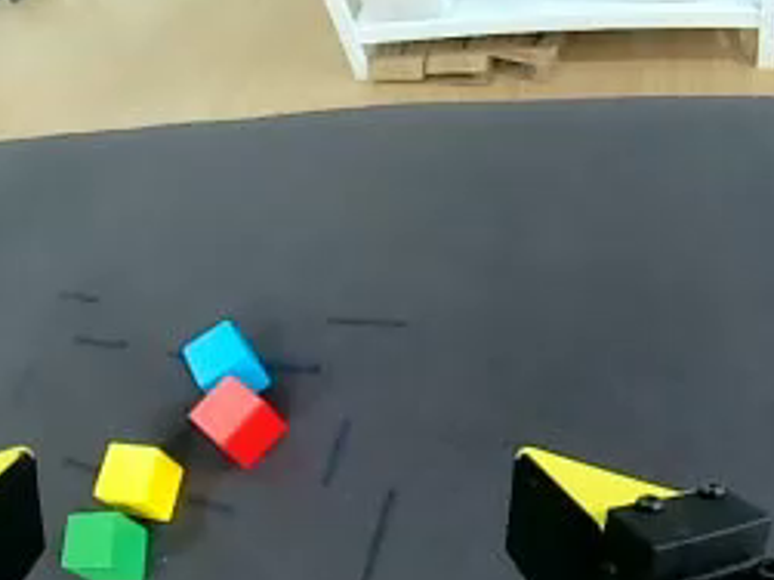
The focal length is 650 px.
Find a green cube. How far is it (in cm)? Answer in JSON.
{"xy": [103, 544], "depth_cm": 27.6}
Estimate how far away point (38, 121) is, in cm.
247.3
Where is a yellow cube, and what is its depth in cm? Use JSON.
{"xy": [137, 476], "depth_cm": 29.7}
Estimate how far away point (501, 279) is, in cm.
33.0
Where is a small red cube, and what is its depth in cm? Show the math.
Position in the image: (232, 414)
Edges: (209, 391), (266, 448)
Apparent size = √((266 − 209)² + (448 − 391)²) = 81 px
True size ≈ 3.9 cm
Depth = focal length × true size / apparent size = 650 × 3.9 / 81 = 31.3 cm
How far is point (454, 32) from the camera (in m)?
1.56
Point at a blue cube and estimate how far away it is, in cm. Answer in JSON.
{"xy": [220, 353], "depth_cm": 33.1}
